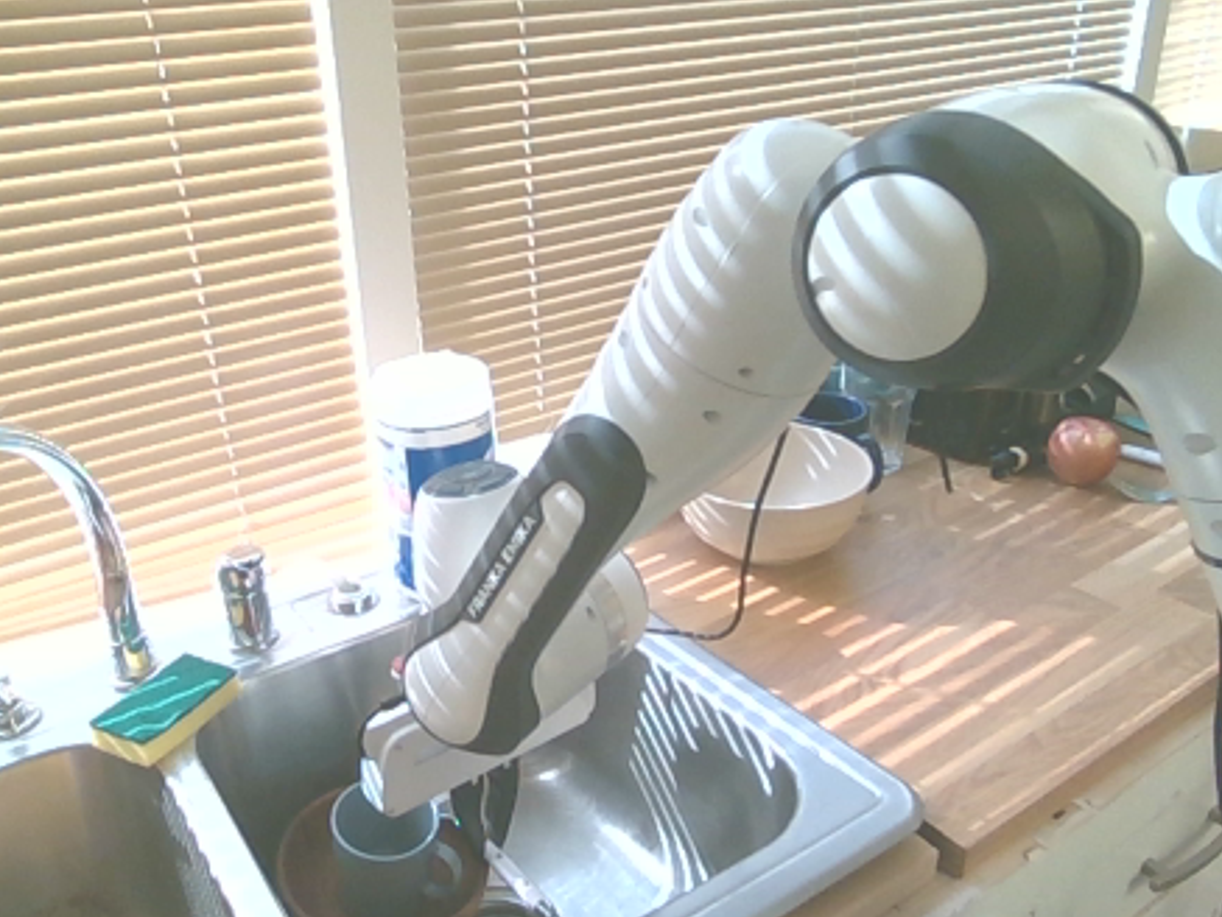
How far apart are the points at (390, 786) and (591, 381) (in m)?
0.381
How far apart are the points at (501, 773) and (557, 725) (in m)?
0.058
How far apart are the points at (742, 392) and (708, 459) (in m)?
0.043
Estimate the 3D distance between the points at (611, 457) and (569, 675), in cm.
18.3
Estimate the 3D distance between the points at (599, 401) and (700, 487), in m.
0.071
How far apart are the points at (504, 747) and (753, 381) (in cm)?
27.3
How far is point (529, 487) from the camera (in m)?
0.597
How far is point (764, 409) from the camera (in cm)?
55.6
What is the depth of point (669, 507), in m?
0.584
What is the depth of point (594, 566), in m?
0.588
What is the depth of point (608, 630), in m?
0.711
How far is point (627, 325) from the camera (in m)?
0.578
